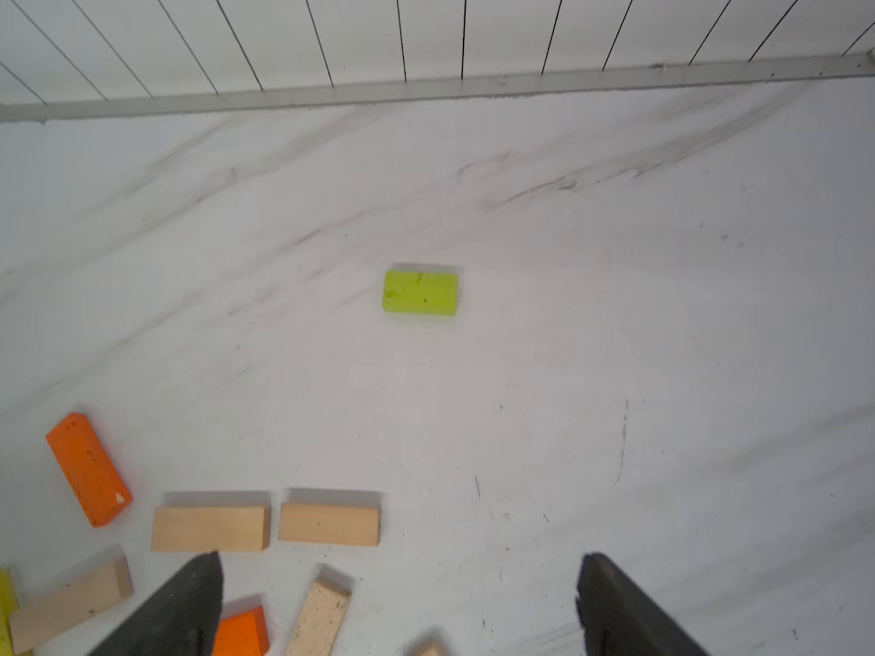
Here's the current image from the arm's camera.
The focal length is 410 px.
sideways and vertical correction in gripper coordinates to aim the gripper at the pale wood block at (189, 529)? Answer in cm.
left: 16.8 cm, down: 18.1 cm

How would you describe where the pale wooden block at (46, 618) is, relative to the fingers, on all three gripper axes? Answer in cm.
left: 28.1 cm, down: 24.0 cm, forward: 13.4 cm

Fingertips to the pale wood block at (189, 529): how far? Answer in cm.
roughly 29.7 cm

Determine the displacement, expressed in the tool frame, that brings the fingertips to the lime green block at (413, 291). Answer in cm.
right: 0.8 cm, down: 3.2 cm, forward: 26.6 cm

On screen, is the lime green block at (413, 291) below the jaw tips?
no

